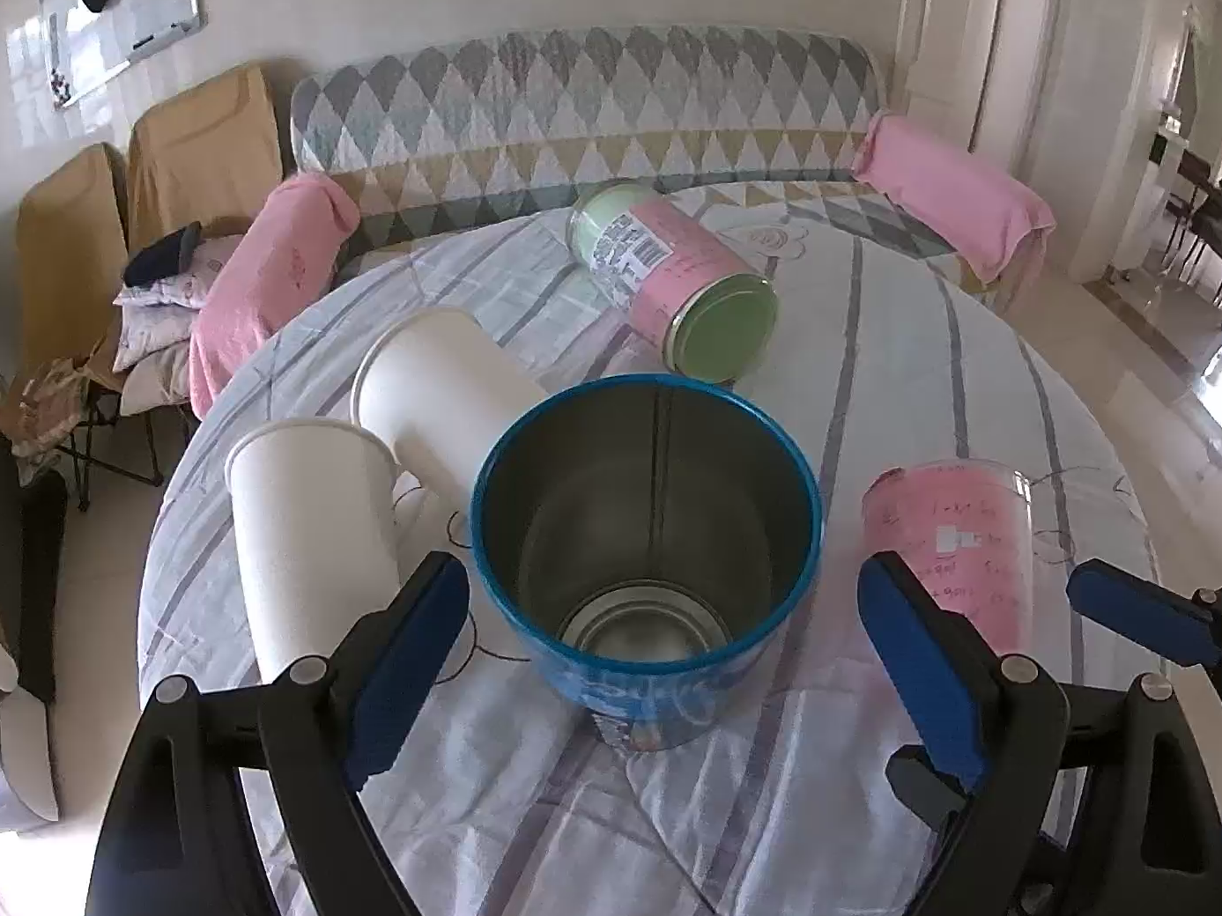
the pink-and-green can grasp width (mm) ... 62
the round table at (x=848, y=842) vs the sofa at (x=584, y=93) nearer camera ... round table
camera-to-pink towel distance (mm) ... 1118
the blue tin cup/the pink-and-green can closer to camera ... blue tin cup
